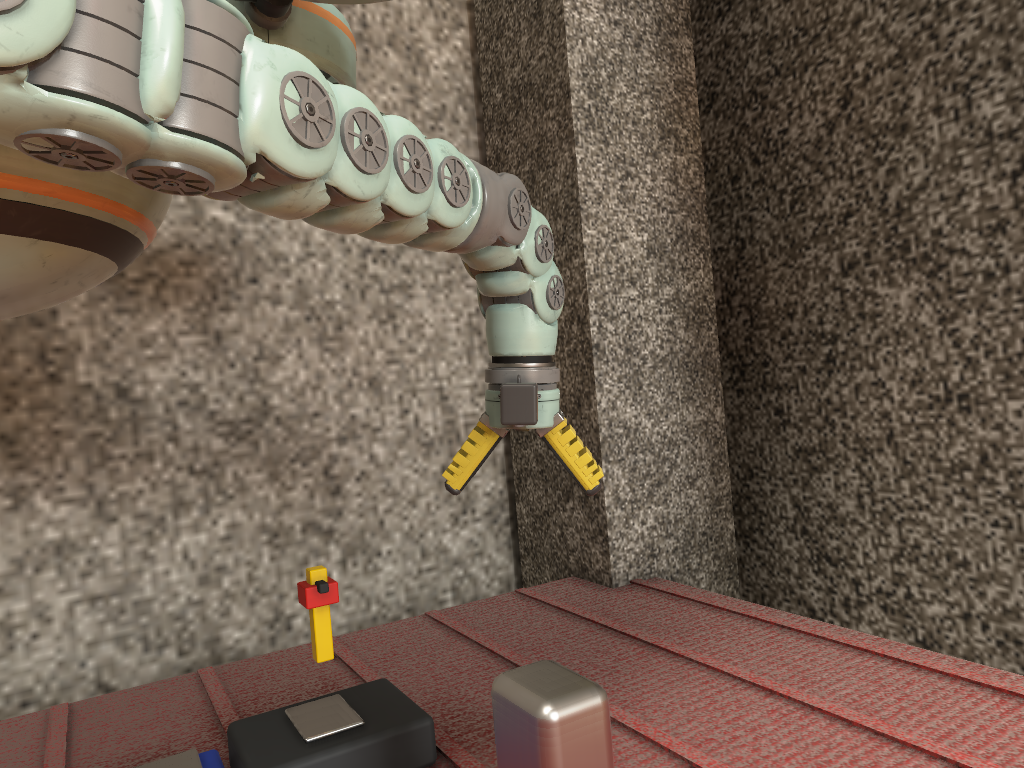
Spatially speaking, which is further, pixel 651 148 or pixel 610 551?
pixel 651 148

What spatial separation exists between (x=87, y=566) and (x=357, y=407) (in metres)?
0.53

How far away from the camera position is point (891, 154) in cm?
148.1

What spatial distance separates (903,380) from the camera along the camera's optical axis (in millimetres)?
1493

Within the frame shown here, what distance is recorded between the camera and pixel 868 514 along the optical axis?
1.58 metres

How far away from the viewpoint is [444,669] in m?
0.99

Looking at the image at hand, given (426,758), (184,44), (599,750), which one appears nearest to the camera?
(184,44)

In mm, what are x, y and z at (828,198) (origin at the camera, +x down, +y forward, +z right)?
(-413, 1611, 705)

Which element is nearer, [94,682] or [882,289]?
[94,682]

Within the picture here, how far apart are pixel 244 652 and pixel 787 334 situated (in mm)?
1361

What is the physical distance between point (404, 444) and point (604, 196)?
0.64m

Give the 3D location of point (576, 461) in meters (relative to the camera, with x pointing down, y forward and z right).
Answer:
(0.071, 0.659, 0.059)

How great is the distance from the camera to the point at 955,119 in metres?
1.37

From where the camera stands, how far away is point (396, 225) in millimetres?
490

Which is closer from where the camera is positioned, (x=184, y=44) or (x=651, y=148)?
(x=184, y=44)

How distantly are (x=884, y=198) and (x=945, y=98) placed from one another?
0.679 feet

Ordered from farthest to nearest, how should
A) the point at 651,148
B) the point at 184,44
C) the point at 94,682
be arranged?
the point at 651,148
the point at 94,682
the point at 184,44

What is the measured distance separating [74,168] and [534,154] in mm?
1157

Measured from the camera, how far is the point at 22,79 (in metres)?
0.29

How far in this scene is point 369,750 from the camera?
0.70 meters

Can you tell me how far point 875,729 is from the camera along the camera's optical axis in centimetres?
72.2

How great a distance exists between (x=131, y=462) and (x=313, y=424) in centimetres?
31.8

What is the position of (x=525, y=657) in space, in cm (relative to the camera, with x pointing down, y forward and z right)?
(38.1, 100.8, 1.9)
